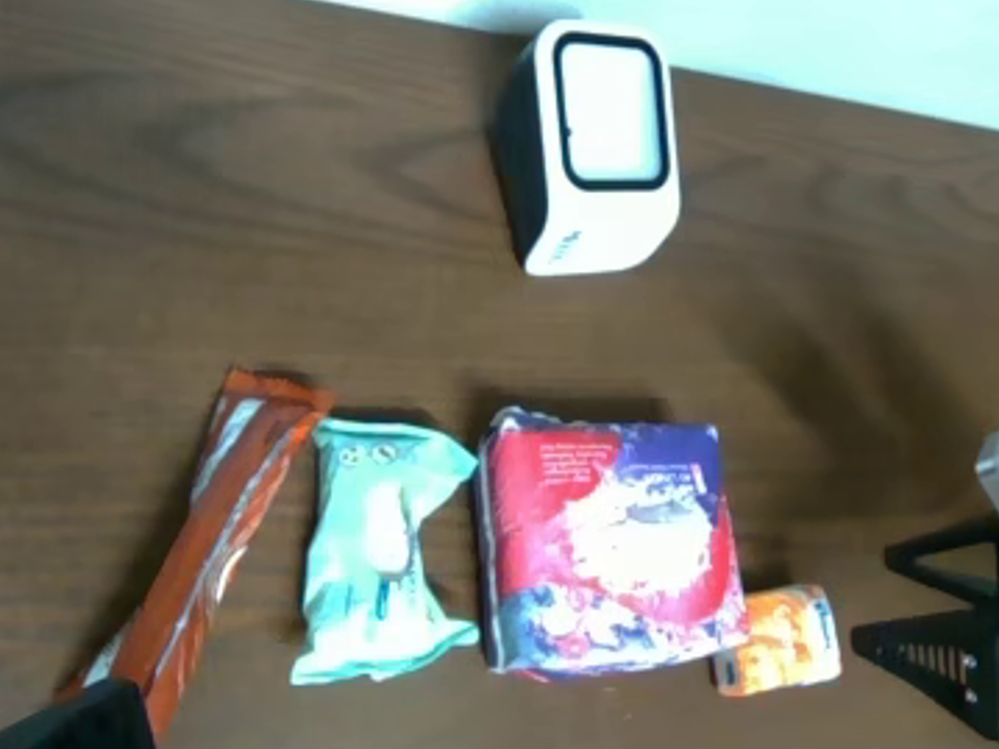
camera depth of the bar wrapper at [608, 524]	0.436 metres.
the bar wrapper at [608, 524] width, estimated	0.128 metres.
